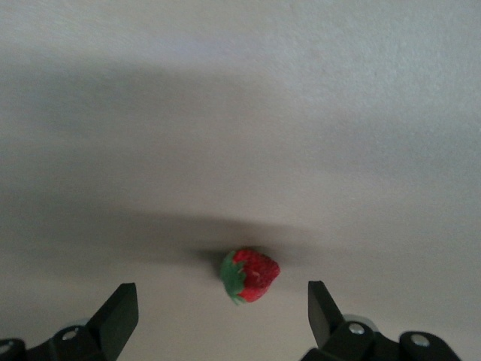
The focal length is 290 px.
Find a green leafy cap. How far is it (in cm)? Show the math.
Location: (232, 277)
Endpoints: (233, 251), (233, 300)
Span in pixels = 300 - 251 = 49 px
Actual span ≈ 2.9 cm
Depth = focal length · actual span / span in pixels = 290 · 2.9 / 49 = 17.2 cm
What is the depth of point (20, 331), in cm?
21.4
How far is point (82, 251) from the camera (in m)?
0.193
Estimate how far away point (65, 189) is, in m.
0.177
